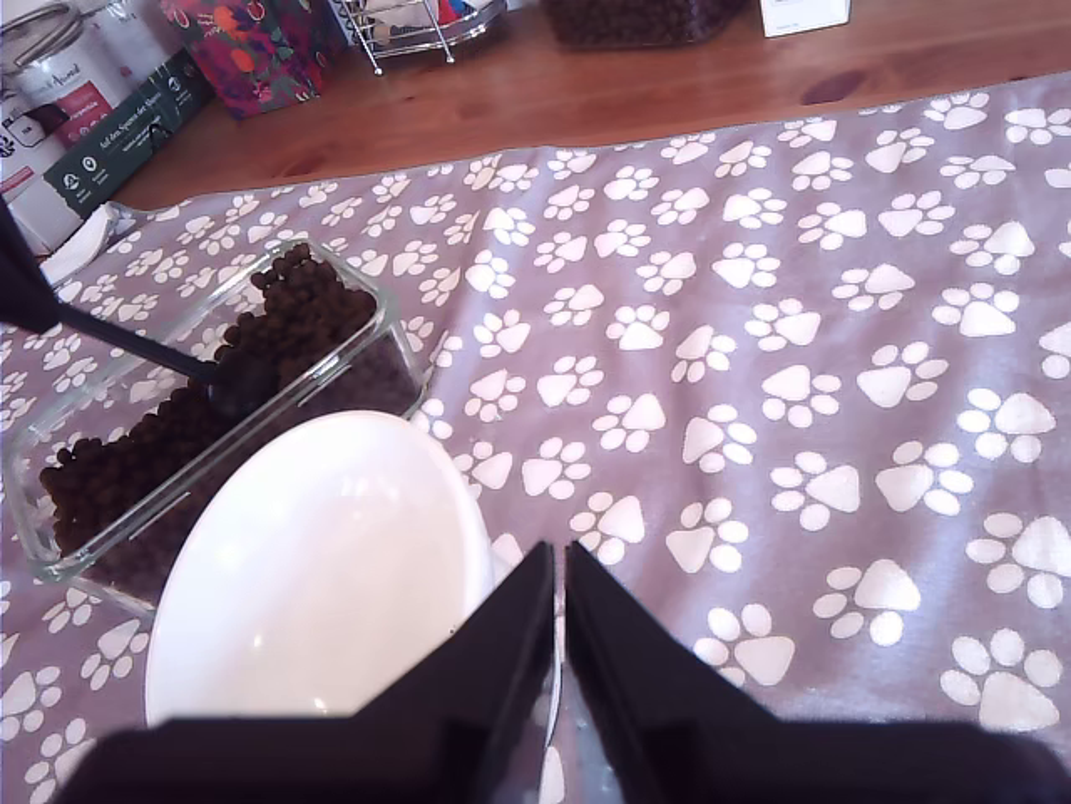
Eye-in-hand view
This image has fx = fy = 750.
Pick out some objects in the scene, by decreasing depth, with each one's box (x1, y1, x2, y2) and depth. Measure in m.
- dark green box: [45, 50, 214, 218], 0.698 m
- metal wire basket: [341, 0, 507, 75], 0.687 m
- paw print tablecloth: [0, 75, 1071, 804], 0.313 m
- clear container: [2, 241, 423, 616], 0.309 m

